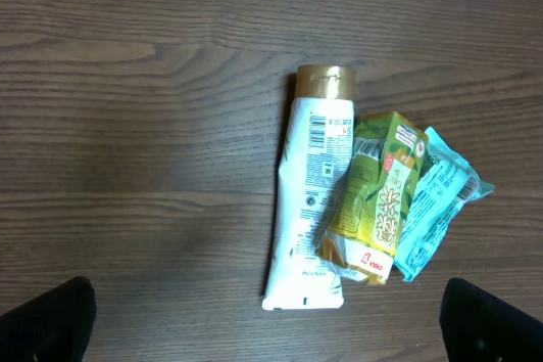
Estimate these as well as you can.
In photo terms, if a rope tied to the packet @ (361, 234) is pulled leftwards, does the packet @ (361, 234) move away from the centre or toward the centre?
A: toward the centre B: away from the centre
A
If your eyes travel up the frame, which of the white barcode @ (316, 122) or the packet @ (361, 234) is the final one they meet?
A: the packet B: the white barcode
B
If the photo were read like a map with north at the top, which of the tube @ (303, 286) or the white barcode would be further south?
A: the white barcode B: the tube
B
